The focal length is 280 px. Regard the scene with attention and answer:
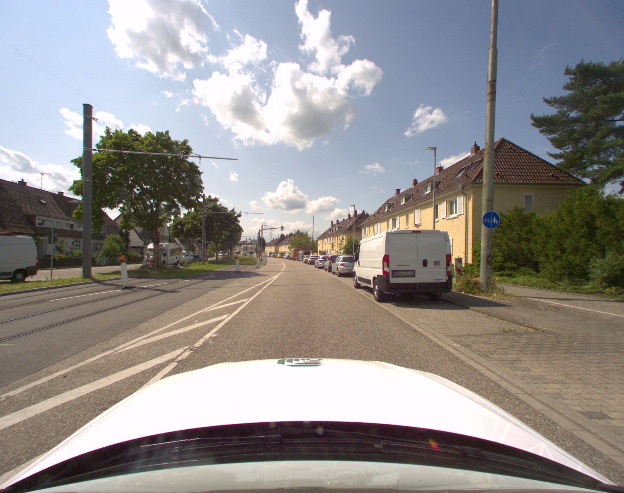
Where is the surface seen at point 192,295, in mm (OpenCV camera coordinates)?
(-4509, 1817, 10020)

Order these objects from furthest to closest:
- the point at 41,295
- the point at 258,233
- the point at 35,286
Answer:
1. the point at 258,233
2. the point at 35,286
3. the point at 41,295

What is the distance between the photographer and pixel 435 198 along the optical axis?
23768 millimetres

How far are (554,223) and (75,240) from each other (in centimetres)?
4717

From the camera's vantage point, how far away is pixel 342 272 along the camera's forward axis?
19.0 m

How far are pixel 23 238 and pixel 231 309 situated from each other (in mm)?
14697

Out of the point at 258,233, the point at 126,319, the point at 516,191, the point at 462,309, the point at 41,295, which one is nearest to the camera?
the point at 126,319

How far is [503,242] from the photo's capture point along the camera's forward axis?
15809 millimetres

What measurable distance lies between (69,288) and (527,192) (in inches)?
1063

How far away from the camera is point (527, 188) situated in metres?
19.5

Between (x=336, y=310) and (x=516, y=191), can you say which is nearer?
(x=336, y=310)

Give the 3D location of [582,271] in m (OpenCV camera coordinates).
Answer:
(10.73, 1.02, 11.66)

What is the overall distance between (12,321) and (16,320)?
7 centimetres

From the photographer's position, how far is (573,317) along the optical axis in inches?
243

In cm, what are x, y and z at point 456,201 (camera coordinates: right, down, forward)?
(1085, -334, 2166)

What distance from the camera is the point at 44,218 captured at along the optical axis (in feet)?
99.2

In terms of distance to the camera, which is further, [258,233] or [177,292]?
[258,233]

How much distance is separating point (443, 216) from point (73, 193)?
3019 centimetres

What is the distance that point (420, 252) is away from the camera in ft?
27.3

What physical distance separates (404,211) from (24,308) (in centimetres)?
2959

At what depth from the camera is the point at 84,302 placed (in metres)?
8.34

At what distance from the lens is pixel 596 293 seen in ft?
30.9

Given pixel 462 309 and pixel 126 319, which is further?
pixel 462 309
